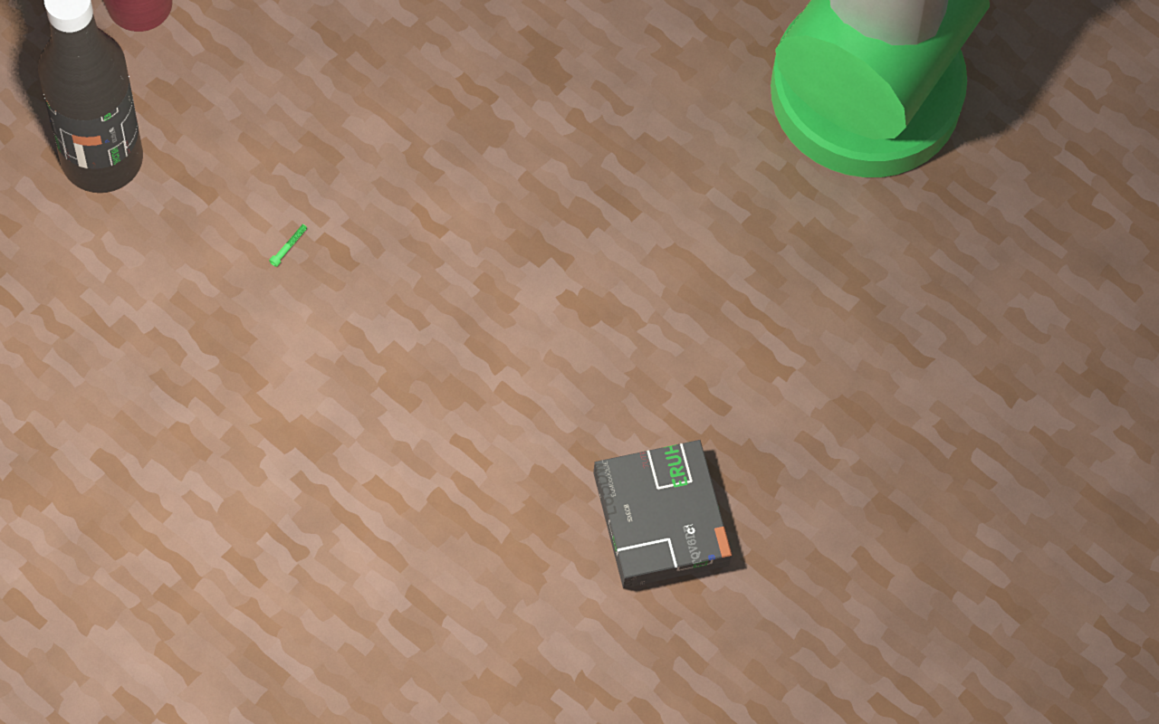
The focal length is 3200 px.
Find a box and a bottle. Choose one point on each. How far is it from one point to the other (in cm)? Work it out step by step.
Box: at (662, 513), depth: about 220.9 cm
Bottle: at (89, 100), depth: about 218.3 cm
Gap across the image: about 48.3 cm
Depth gap = 220.9 - 218.3 = 2.6 cm
Total distance = sqrt(gap across the image^2 + depth gap^2) = sqrt(48.3^2 + 2.6^2) = 48.4 cm
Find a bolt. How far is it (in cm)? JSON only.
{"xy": [287, 246], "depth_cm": 229.5}
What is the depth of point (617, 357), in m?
2.278
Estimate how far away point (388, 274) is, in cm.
229.7
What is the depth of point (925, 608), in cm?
221.5
